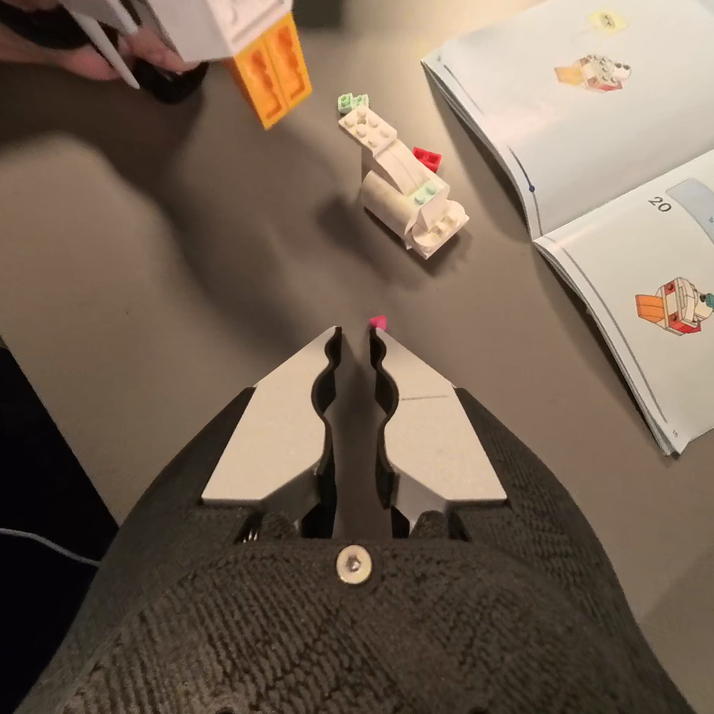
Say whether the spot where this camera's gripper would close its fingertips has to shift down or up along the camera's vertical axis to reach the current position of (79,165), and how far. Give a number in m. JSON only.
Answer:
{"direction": "up", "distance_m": 0.093}

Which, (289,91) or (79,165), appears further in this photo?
(79,165)

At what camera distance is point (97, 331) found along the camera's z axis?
156mm

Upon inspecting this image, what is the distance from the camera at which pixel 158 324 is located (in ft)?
0.514

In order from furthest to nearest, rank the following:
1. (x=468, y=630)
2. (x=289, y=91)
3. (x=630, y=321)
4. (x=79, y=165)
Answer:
(x=79, y=165)
(x=630, y=321)
(x=289, y=91)
(x=468, y=630)

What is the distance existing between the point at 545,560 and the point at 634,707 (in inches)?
0.72

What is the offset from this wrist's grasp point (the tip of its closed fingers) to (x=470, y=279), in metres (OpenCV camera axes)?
(0.061, -0.028, 0.006)

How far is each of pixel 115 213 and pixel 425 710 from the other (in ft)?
0.738

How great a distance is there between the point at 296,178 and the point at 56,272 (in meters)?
0.138

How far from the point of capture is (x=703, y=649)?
137 mm

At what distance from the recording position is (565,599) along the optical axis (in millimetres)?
47

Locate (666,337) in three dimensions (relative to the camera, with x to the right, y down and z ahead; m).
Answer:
(0.152, -0.010, 0.147)

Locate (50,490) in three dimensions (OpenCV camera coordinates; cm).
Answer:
(-20.0, 8.7, 19.5)

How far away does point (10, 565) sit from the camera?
166mm

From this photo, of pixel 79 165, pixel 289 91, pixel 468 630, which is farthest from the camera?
pixel 79 165

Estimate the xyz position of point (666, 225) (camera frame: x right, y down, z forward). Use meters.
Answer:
(0.156, -0.066, 0.151)

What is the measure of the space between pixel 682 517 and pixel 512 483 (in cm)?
15.3

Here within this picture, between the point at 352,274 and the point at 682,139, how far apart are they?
0.192m

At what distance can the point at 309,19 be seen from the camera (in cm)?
17.7

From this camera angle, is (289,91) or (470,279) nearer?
(289,91)

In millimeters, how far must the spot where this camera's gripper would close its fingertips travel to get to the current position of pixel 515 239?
99

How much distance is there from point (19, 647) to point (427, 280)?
291mm

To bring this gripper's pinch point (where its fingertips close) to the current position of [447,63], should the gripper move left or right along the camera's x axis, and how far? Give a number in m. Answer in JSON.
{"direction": "right", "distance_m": 0.051}

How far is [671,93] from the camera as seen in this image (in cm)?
15.9

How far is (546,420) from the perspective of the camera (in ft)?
0.494

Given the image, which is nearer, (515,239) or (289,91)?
(289,91)

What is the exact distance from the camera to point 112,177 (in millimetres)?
166
